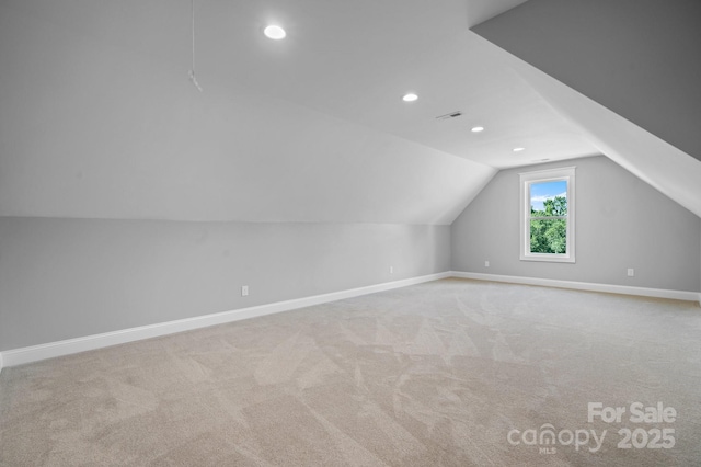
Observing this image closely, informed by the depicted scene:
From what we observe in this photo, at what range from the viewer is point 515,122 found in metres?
4.10

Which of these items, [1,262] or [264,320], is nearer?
[1,262]

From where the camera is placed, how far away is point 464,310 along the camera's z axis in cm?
484

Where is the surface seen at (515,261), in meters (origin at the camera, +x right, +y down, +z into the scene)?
(3.54, 0.60, 7.21)

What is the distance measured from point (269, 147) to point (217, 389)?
8.13 feet

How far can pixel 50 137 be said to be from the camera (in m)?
2.64

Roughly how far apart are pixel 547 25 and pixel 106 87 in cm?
305

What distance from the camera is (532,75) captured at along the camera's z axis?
2.37m

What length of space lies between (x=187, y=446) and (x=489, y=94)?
12.0ft

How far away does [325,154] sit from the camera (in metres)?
4.26

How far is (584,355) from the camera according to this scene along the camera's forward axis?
10.2 ft

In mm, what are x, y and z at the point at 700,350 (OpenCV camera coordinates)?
(3343, 1114, 3205)

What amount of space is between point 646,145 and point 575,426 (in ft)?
6.30

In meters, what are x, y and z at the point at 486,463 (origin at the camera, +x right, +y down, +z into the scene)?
(0.67, 1.13, 1.66)

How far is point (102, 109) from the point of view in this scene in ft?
8.69

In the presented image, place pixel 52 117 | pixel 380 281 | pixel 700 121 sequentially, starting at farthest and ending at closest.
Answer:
pixel 380 281
pixel 52 117
pixel 700 121

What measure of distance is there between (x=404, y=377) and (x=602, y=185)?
5.75m

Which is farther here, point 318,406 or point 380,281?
point 380,281

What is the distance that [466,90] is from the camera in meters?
3.18

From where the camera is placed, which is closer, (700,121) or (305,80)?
(700,121)

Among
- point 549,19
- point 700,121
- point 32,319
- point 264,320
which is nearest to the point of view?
point 700,121

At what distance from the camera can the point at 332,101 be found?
11.1ft

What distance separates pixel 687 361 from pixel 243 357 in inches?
155
